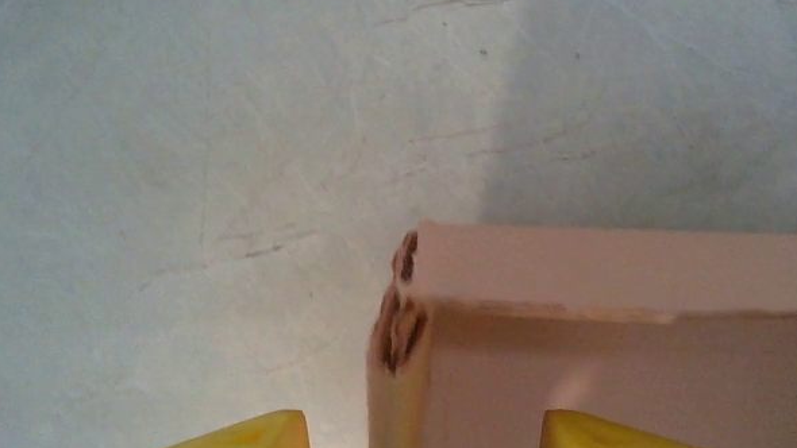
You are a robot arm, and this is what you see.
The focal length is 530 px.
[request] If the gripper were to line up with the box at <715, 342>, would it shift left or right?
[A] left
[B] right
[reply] B
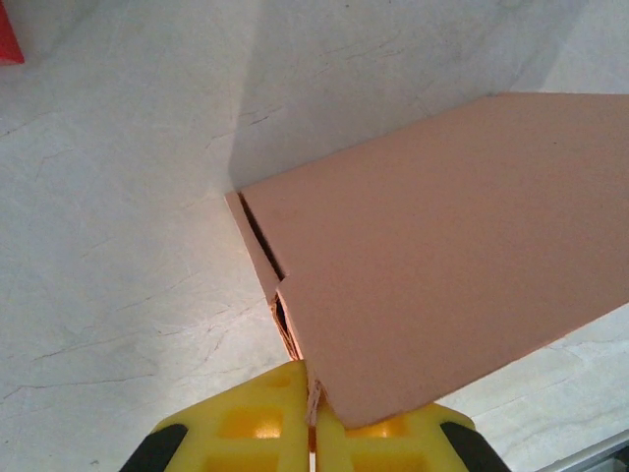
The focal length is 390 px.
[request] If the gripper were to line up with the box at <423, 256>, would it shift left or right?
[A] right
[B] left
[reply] A
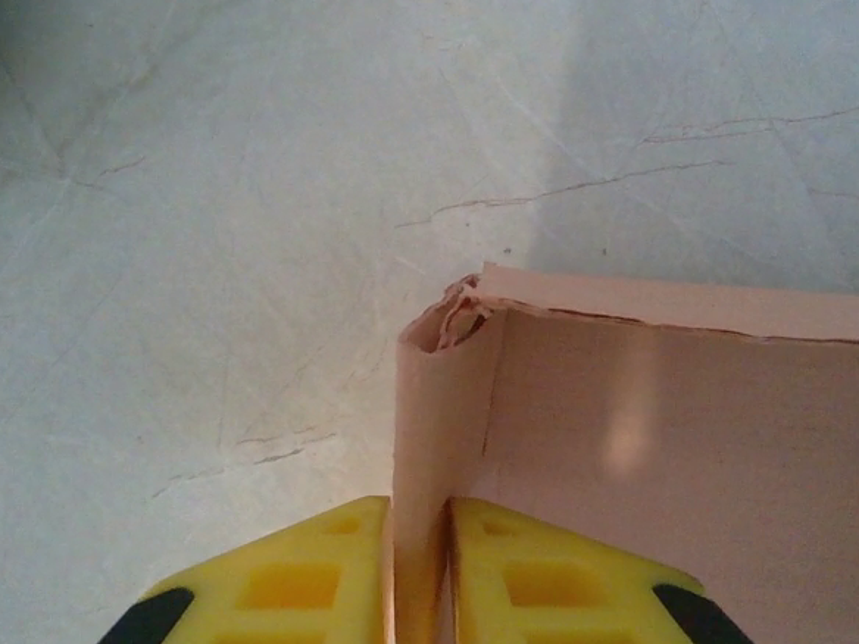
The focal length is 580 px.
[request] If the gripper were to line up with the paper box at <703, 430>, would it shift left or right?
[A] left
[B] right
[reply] B
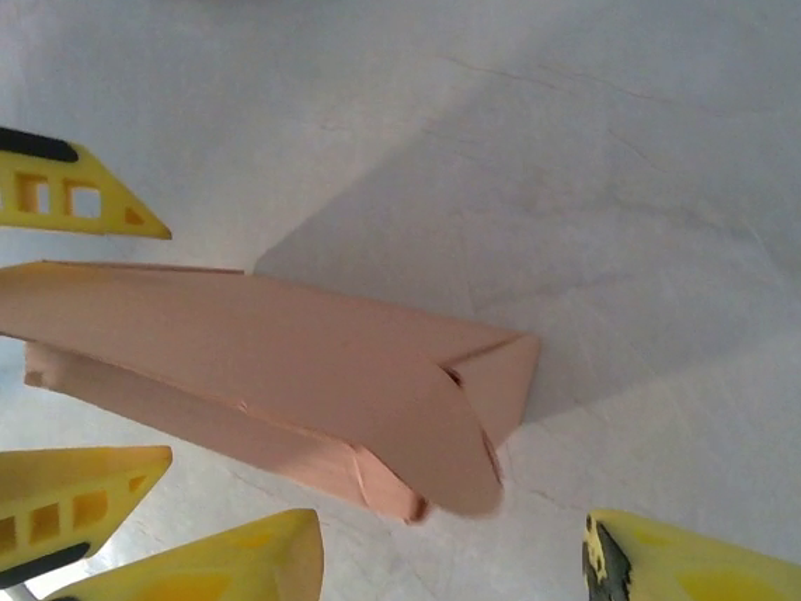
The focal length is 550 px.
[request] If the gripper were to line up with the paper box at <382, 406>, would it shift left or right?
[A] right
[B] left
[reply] B
